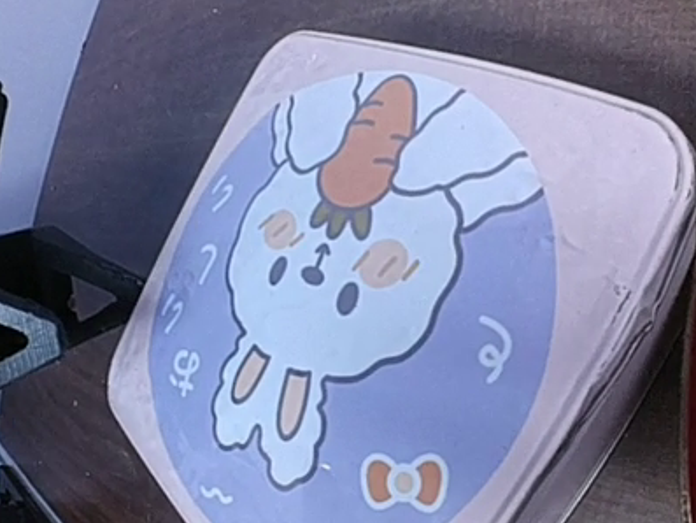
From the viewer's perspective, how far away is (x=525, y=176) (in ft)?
0.48

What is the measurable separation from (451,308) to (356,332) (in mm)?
29

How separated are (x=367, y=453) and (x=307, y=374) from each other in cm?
3.1

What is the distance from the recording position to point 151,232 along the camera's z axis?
0.39m

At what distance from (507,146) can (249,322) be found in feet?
0.32

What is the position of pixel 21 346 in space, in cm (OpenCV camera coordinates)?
(-12.5, 3.1, 20.4)

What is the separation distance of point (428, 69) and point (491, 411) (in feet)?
0.34

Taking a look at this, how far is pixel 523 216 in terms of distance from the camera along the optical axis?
0.476ft

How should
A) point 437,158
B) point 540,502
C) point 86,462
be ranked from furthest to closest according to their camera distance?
point 86,462
point 437,158
point 540,502

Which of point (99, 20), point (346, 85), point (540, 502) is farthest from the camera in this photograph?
point (99, 20)

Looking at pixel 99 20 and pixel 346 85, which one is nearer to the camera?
pixel 346 85

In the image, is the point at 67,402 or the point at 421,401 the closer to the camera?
the point at 421,401

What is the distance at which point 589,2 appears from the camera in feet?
0.69

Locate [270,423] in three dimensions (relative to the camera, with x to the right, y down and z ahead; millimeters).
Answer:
(-23, 49, 176)

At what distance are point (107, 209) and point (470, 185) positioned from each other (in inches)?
14.47

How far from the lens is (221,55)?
38.0cm

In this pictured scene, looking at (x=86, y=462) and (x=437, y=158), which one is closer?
(x=437, y=158)

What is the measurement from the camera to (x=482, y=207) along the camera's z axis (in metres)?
0.15

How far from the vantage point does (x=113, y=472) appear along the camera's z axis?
0.37m

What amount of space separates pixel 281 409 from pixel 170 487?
0.06 metres

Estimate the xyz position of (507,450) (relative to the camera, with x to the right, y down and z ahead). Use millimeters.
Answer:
(38, 43, 131)

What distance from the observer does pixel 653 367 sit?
0.16 meters

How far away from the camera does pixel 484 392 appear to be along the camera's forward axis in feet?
0.46
